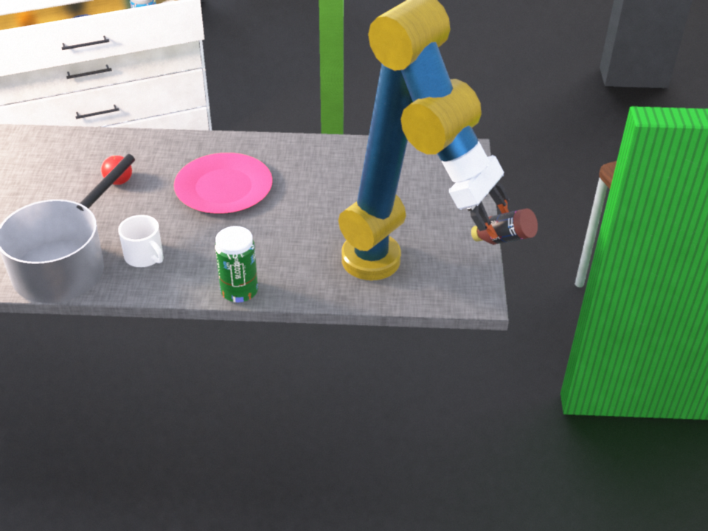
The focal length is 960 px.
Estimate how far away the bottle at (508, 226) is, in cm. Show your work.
True size ≈ 12.8 cm
Endpoints: (471, 234), (537, 221)
Apparent size = √((537 - 471)² + (234 - 221)²) = 67 px
Distance = focal length × true size / apparent size = 960 × 12.8 / 67 = 183.4 cm
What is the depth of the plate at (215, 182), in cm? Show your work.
True size ≈ 22.9 cm
Endpoints: (174, 182), (271, 182)
Apparent size = 271 - 174 = 97 px
Distance = focal length × true size / apparent size = 960 × 22.9 / 97 = 226.6 cm
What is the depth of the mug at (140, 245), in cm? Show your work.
True size ≈ 11.4 cm
Endpoints: (136, 216), (144, 266)
Apparent size = √((144 - 136)² + (266 - 216)²) = 51 px
Distance = focal length × true size / apparent size = 960 × 11.4 / 51 = 214.6 cm
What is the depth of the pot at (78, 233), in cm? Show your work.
True size ≈ 18.9 cm
Endpoints: (62, 200), (100, 276)
Apparent size = √((100 - 62)² + (276 - 200)²) = 85 px
Distance = focal length × true size / apparent size = 960 × 18.9 / 85 = 213.5 cm
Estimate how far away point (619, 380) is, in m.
2.591
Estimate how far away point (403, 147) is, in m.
1.834
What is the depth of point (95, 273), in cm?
202.7
